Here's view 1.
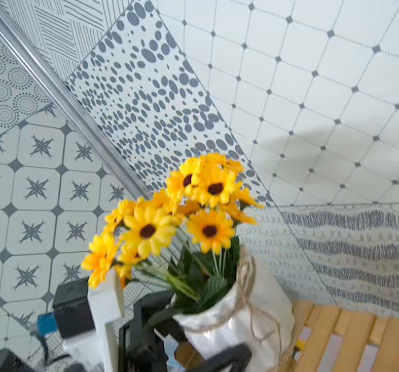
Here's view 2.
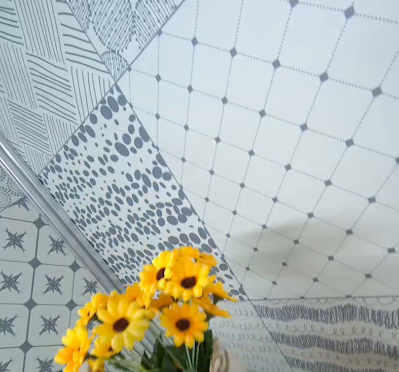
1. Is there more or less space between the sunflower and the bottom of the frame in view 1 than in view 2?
more
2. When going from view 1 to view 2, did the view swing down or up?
up
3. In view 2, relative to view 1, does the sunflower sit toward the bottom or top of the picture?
bottom
